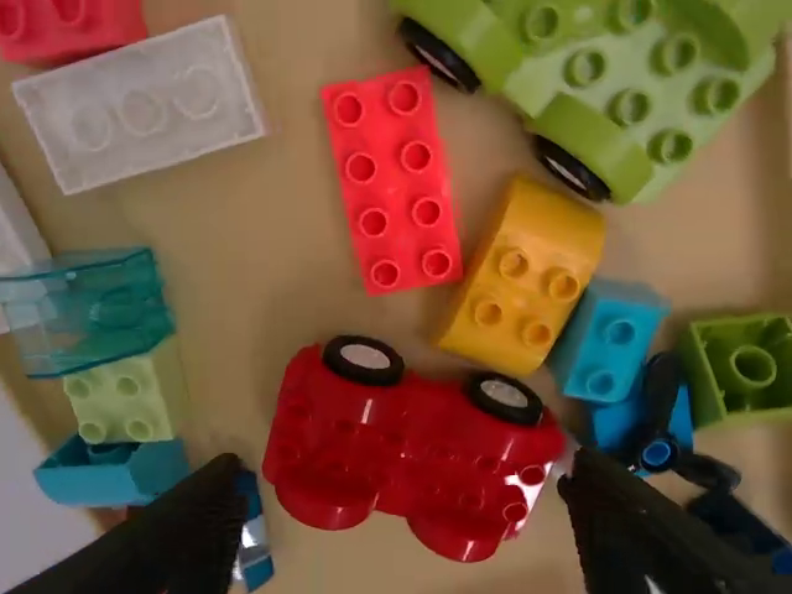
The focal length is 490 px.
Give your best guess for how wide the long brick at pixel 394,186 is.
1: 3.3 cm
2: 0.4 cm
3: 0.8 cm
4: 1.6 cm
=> 1
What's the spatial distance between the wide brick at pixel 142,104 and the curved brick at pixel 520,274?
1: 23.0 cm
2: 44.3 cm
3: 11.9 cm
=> 3
